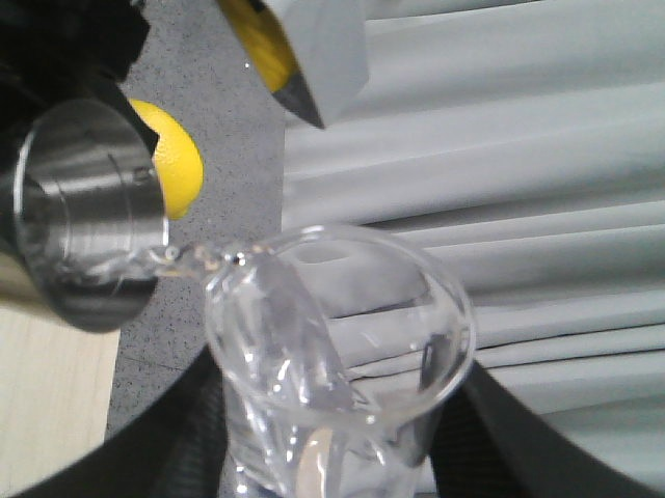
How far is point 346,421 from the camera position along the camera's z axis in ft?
0.281

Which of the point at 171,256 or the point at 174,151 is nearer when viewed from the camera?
the point at 171,256

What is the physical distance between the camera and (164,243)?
0.440 ft

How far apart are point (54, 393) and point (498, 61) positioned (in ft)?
2.250

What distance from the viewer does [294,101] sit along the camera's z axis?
0.138 metres

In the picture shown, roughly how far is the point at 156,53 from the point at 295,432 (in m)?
0.457

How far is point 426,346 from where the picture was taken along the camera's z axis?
0.114m

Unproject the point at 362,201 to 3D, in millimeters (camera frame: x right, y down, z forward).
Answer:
(36, -51, 720)

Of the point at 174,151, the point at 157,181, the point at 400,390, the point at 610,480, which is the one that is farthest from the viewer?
the point at 174,151

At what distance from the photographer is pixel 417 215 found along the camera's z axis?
70.5 cm

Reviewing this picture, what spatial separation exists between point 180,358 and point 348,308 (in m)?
0.383

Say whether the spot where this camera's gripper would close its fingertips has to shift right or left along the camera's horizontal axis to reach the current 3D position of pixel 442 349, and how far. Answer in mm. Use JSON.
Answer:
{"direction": "right", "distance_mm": 21}

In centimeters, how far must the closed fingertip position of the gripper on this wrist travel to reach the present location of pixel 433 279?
7.6

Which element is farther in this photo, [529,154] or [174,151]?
[529,154]

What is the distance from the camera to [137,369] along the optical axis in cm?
40.0

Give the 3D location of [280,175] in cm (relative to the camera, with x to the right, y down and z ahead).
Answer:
(-8.4, -9.2, 75.5)

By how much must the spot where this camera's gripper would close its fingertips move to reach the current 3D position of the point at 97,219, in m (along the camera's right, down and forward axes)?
(-0.059, -0.036, 0.008)

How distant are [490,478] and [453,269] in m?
0.578

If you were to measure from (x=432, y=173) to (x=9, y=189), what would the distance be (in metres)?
0.643

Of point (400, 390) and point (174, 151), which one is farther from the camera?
point (174, 151)

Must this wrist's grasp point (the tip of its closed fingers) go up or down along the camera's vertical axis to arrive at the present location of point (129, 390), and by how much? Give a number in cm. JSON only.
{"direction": "down", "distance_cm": 8.4}

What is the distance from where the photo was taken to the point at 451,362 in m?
0.100

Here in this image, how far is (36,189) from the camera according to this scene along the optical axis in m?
0.113

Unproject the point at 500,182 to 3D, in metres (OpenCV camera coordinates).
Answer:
(0.216, -0.074, 0.671)

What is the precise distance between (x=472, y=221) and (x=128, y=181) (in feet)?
1.992

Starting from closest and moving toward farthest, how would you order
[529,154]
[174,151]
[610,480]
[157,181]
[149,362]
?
[610,480], [157,181], [174,151], [149,362], [529,154]

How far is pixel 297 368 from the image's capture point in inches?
4.43
